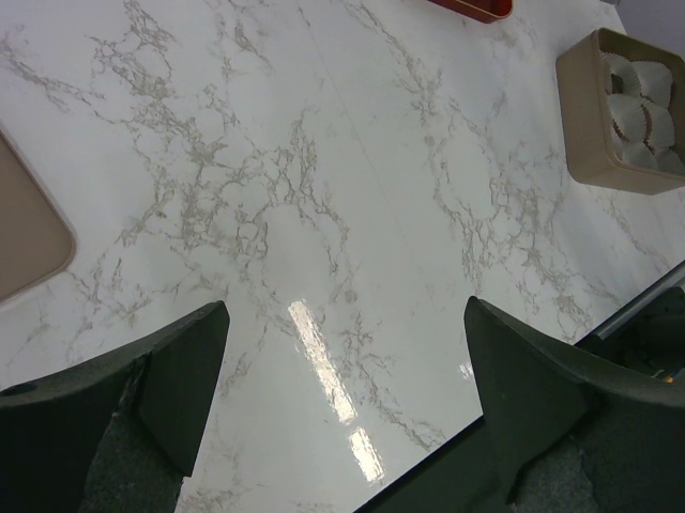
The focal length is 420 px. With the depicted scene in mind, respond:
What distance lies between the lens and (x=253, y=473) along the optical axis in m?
0.33

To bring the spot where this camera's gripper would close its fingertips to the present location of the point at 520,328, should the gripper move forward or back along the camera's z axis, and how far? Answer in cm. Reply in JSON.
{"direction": "back", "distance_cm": 3.9}

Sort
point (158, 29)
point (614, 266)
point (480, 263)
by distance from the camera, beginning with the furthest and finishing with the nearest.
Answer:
point (614, 266), point (480, 263), point (158, 29)

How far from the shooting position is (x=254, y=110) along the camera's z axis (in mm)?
382

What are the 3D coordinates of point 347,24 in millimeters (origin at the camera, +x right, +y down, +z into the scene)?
(-1, -246, 437)

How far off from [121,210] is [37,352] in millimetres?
117

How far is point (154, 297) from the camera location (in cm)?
32.6

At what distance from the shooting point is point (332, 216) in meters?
0.40

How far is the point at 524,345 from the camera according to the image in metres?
0.10

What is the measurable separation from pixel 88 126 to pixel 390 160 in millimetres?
268

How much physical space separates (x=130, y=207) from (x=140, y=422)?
284mm

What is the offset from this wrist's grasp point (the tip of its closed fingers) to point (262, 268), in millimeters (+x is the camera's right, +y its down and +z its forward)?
(-72, -9, 212)

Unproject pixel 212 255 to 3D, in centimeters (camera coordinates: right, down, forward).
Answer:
(-11.3, -0.2, 34.7)

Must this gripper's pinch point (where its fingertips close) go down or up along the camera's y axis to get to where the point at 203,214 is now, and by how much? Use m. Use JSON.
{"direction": "up", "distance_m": 0.055}

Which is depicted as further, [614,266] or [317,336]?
[614,266]

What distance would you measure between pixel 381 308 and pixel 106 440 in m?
0.33

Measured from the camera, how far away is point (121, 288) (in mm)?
318

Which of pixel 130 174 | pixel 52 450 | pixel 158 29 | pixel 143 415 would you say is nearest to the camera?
pixel 52 450

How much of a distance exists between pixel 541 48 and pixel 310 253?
432 millimetres

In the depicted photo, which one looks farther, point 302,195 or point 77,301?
point 302,195

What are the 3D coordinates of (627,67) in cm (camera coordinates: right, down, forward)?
(38.8, -26.5, 57.6)

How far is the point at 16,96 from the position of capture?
0.31m

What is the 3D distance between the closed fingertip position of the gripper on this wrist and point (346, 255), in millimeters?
245

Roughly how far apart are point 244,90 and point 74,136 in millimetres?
145

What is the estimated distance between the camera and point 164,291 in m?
0.33

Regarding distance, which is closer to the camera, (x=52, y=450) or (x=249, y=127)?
(x=52, y=450)

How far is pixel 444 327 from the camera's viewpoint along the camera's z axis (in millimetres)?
422
